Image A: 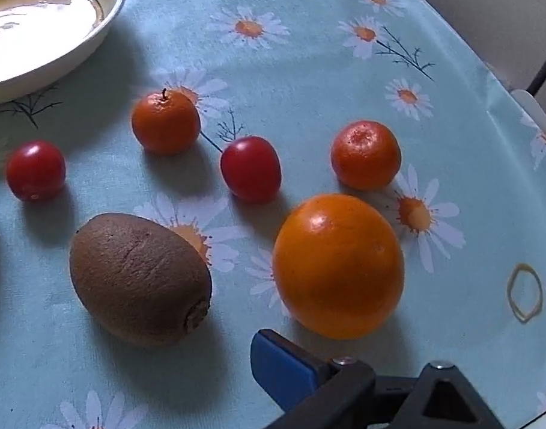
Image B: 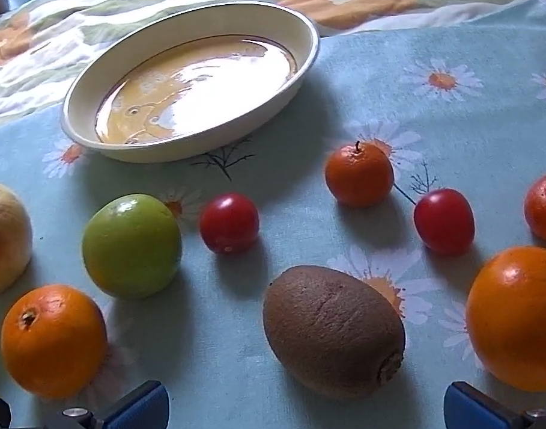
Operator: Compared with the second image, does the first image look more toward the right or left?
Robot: right
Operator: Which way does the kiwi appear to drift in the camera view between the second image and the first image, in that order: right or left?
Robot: left
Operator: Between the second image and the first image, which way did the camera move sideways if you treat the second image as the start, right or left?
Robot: right
